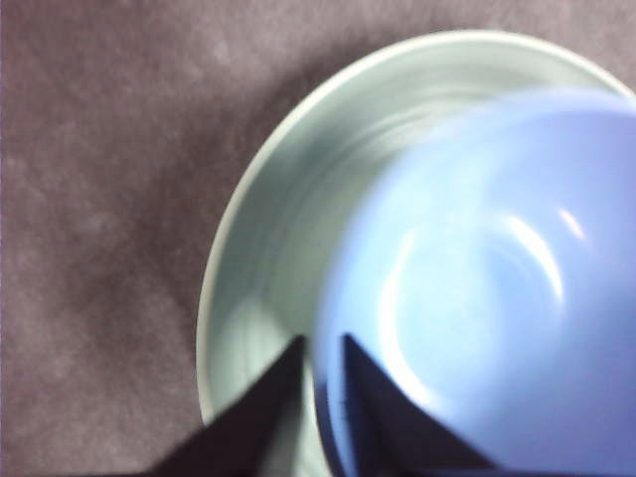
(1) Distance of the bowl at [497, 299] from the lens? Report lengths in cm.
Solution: Around 15.3 cm
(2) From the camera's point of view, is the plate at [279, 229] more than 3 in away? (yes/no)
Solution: Yes
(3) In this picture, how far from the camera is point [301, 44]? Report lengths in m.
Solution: Around 0.160 m
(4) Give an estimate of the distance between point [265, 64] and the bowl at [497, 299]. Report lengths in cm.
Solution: Around 11.3 cm
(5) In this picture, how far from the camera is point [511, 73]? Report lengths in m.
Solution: Around 0.161 m
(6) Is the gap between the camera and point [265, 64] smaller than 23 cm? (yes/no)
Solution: Yes
